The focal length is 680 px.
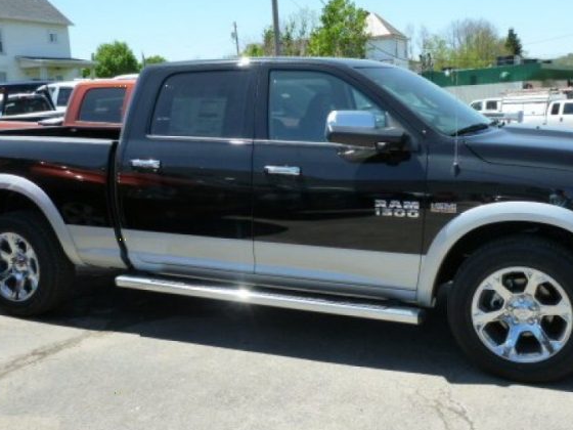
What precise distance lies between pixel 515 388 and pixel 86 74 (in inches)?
1807

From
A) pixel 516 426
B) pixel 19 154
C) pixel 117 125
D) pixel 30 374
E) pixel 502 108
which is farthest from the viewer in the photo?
pixel 502 108

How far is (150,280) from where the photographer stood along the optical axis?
4995 millimetres

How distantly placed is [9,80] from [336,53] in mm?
19826

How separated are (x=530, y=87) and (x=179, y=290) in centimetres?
4584

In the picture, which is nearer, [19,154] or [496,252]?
[496,252]

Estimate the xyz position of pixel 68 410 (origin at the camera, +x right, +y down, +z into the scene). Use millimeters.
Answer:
(-1239, 1105, 3957)

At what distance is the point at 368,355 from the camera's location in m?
4.57

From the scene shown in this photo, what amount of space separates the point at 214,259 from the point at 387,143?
1.53m

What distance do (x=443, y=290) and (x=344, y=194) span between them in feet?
6.06

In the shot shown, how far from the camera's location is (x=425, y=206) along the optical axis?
4.06 metres

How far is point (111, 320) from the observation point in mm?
5532

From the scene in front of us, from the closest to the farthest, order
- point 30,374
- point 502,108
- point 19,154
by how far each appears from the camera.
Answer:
point 30,374 → point 19,154 → point 502,108

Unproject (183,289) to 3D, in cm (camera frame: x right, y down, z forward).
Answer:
(-71, 51, 477)

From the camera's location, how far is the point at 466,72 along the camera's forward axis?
4835 centimetres

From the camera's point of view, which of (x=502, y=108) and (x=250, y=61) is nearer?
(x=250, y=61)

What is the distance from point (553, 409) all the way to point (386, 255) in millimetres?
1278

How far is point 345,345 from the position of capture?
15.6 ft

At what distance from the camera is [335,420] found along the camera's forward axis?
12.1 feet

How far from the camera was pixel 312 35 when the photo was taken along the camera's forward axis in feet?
152

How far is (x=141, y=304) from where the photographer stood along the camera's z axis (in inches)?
234

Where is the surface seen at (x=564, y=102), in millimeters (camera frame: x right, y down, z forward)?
(11181, -4505, 26543)

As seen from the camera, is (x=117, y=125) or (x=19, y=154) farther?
(x=117, y=125)
